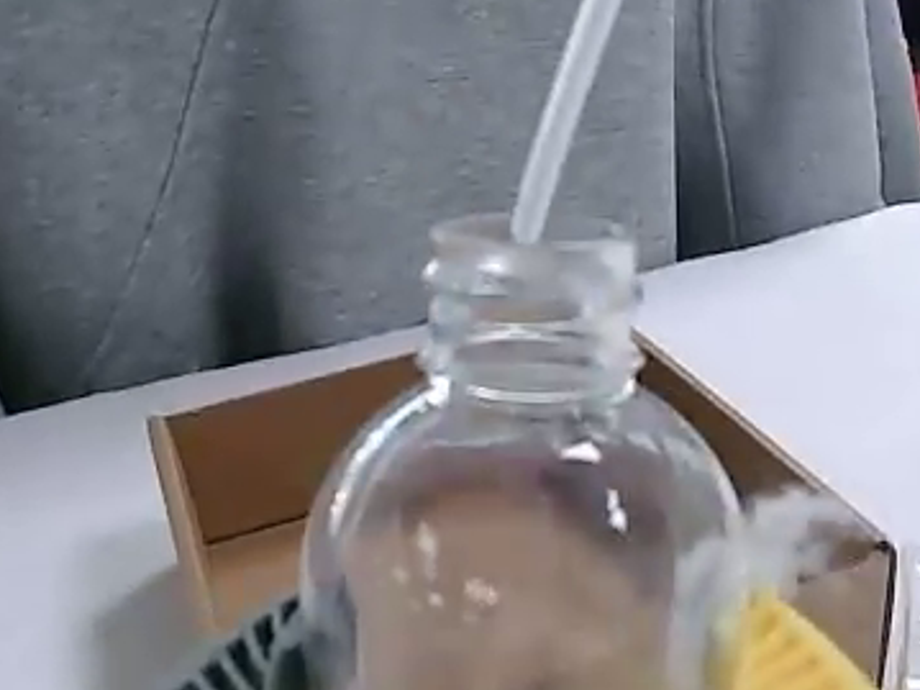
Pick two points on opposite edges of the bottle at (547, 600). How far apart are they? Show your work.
Physical size ~ 4.0 cm
Endpoints: (303, 600), (713, 600)
Size in pixels = 713 - 303 = 410 px
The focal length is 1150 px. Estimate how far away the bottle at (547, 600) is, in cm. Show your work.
Depth = focal length * physical size / size in pixels = 1150 * 4.0 / 410 = 11.2 cm
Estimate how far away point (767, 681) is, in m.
0.11
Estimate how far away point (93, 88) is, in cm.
43.9
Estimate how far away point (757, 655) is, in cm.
11.3
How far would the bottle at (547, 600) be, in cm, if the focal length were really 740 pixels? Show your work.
Depth = focal length * physical size / size in pixels = 740 * 4.0 / 410 = 7.2 cm
